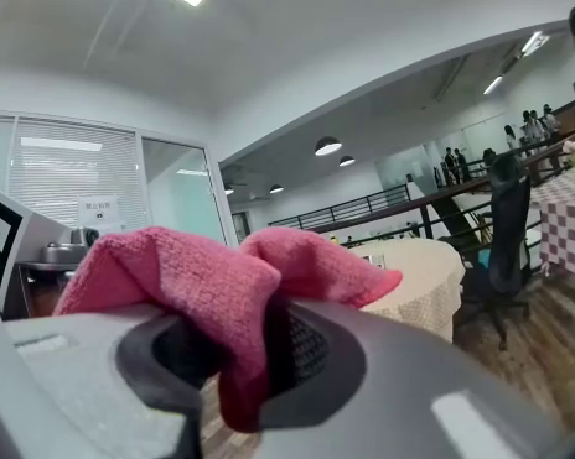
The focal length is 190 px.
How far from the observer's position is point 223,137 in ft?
8.09

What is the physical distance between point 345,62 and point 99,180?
286.1cm

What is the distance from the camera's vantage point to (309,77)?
5.963 feet

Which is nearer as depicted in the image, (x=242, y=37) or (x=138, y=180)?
(x=138, y=180)

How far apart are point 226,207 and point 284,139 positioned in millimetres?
4478

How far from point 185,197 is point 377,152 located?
7600 mm

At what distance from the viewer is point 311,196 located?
8.48 m

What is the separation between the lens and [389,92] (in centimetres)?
480.7

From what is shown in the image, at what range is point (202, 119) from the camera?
231.6cm

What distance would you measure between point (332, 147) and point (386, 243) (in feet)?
8.97

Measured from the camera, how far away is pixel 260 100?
6.977 ft

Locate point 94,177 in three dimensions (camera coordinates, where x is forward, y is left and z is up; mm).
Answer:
(1065, 1676, 386)

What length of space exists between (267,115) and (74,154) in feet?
7.25

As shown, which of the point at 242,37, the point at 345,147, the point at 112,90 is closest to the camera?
the point at 112,90

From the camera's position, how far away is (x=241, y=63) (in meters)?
2.16

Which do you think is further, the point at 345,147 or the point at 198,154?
the point at 345,147

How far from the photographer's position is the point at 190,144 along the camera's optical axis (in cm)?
207.5

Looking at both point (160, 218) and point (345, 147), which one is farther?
point (345, 147)

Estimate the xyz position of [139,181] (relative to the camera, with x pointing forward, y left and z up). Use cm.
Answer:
(144.2, 145.4, 43.3)

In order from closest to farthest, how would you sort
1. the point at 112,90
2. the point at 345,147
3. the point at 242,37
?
the point at 112,90 < the point at 242,37 < the point at 345,147

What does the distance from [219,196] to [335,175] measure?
6603mm

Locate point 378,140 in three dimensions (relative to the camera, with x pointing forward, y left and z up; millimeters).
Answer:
(6839, -3793, 3385)

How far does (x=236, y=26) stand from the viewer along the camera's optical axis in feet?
5.30
